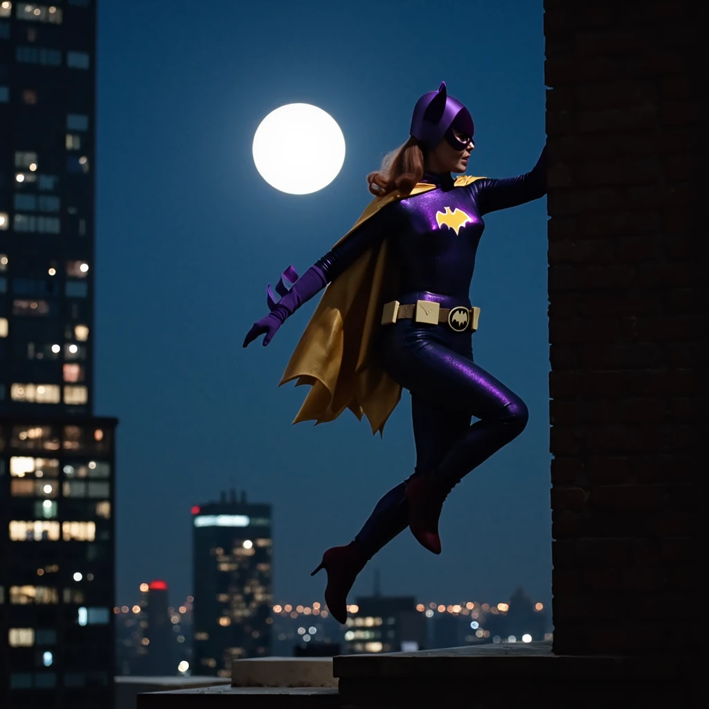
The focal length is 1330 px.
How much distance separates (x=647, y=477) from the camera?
20.7ft

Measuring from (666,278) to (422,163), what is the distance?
1571 millimetres

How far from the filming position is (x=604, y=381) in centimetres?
645

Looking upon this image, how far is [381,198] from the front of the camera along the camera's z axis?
7.32 meters

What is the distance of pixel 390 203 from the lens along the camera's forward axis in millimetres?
7195

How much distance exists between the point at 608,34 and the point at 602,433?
6.62ft

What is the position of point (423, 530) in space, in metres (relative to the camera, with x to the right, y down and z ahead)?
(0.35, 0.90, 6.77)

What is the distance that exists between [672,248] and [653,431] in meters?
0.90

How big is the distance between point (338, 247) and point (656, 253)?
1.73 meters

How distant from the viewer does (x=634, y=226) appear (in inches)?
258

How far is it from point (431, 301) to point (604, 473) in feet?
4.41

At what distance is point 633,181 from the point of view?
6590mm

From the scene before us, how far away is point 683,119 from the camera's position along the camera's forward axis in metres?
6.57

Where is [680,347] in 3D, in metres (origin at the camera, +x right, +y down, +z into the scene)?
(1.56, -0.03, 6.39)

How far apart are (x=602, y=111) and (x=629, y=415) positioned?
154cm

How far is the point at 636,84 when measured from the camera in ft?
21.8

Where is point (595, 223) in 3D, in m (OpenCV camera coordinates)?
(1.19, -0.65, 6.60)

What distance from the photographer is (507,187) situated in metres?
7.37
